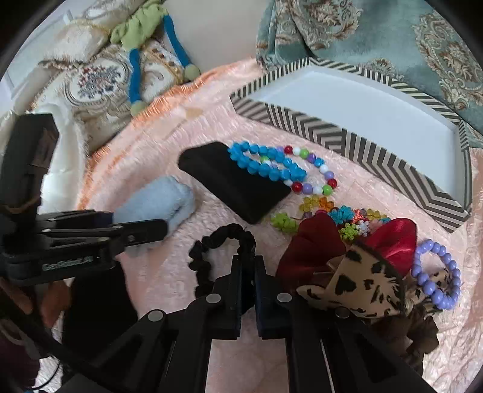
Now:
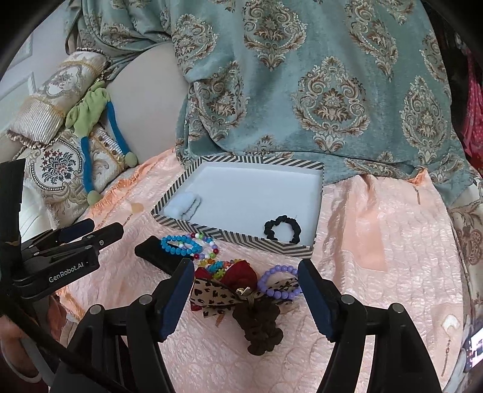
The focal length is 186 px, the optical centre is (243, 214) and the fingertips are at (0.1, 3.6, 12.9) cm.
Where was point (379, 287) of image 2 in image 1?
out of view
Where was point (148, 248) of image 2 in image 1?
[205, 157]
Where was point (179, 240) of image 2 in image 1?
[264, 153]
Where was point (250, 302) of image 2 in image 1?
[409, 312]
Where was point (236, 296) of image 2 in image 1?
[399, 299]
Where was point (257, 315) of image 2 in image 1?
[420, 346]
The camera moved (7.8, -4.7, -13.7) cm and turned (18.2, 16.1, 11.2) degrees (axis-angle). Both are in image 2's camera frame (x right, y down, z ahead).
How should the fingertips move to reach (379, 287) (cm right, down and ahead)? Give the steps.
Same point in image 1: out of view, so can't triangulate
Depth ≈ 20.2 cm
Right of the camera ≈ 19.8 cm
Down from the camera ≈ 10.5 cm
From the fingertips = (right, down, depth) − fingertips = (19.8, 10.5, 20.2) − (0.1, 3.6, 12.9) = (19.7, 6.9, 7.3) cm
Between the fingers? no
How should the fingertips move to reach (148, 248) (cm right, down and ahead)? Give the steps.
Same point in image 1: (205, 157)
Lens distortion: too large to triangulate
Depth ≈ 29.1 cm
Right of the camera ≈ -16.5 cm
Down from the camera ≈ 5.8 cm
From the fingertips = (right, down, depth) − fingertips = (-16.5, 5.8, 29.1) − (0.1, 3.6, 12.9) = (-16.6, 2.2, 16.2) cm
Between the fingers? no
